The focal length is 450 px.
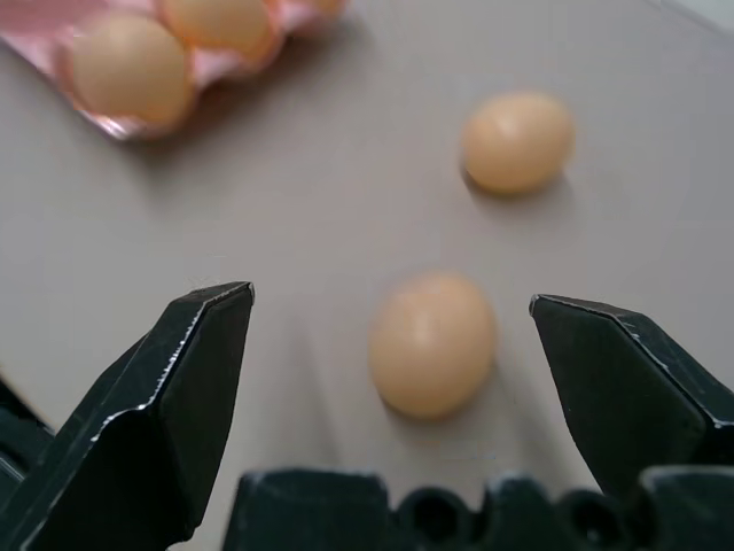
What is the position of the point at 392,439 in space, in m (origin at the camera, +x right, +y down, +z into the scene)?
(0.010, 0.049, 0.136)

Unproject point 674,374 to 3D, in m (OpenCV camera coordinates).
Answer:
(0.044, 0.014, 0.062)

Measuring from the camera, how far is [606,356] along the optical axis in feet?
0.245

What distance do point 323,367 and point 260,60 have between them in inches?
5.24

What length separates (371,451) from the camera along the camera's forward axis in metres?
0.133

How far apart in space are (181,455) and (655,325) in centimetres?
7.4

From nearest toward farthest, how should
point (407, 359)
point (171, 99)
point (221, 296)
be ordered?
point (221, 296), point (407, 359), point (171, 99)

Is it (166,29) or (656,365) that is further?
(166,29)

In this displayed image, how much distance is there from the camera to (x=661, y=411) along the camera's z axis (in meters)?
0.063

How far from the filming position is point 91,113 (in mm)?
160

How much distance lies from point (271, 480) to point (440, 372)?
8.0 cm

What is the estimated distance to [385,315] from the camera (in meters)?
0.135

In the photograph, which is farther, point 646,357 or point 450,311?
point 450,311

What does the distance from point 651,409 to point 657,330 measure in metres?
0.013

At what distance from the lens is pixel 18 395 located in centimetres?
14.2

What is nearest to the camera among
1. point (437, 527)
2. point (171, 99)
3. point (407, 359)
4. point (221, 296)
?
point (437, 527)

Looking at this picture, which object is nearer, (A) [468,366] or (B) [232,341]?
(B) [232,341]

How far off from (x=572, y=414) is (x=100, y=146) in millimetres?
195

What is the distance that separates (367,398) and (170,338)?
85 mm

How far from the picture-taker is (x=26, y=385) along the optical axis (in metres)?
0.144

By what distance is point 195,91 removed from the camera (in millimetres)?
177

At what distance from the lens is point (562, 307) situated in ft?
0.292

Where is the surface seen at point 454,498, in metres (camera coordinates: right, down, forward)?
(0.012, 0.029, 0.059)
